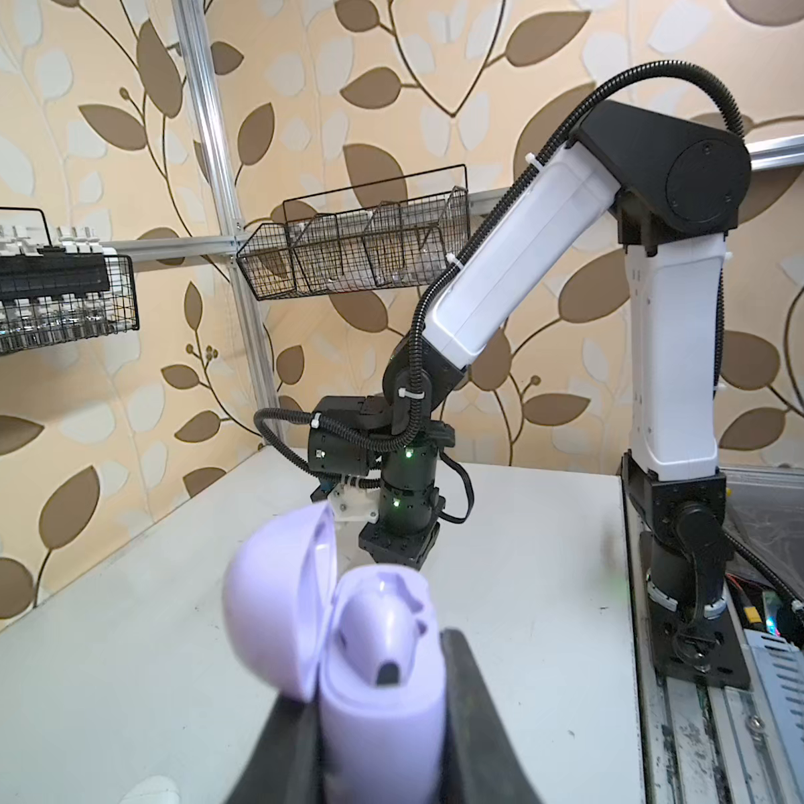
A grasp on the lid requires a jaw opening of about 1.8 centimeters.
